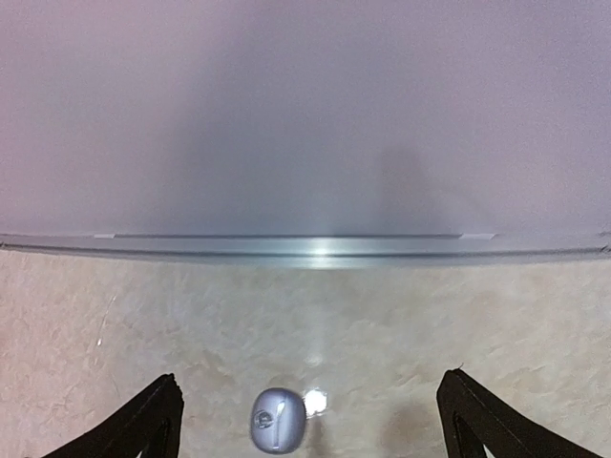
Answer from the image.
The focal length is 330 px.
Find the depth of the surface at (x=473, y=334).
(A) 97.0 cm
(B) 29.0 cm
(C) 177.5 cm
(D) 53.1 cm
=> B
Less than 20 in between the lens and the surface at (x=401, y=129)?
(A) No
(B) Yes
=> B
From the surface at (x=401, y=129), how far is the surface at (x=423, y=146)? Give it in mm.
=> 27 mm
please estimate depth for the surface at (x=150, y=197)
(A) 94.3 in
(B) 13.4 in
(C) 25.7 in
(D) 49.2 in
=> B
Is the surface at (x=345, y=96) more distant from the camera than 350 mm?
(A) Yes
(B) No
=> B
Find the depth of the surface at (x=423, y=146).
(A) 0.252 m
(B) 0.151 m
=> A
